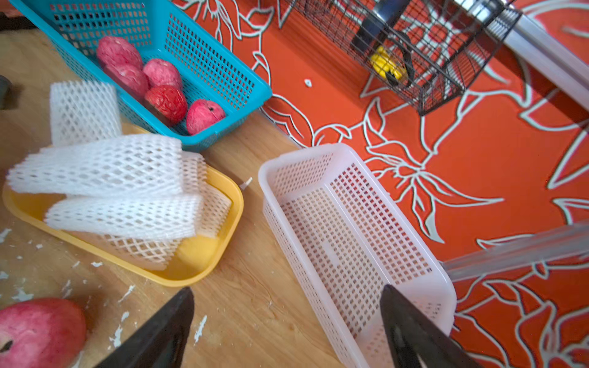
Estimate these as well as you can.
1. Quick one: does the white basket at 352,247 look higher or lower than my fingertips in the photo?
higher
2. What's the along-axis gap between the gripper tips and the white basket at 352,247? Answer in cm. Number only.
29.0
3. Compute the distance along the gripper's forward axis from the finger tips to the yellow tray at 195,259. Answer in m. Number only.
0.166
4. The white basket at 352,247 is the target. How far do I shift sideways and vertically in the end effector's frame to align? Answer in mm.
142 to the right, then 246 down
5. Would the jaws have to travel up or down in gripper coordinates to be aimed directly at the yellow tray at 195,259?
down
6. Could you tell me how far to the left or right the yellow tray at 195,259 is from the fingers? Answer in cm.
14.4 to the left
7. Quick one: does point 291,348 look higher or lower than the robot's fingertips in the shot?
lower
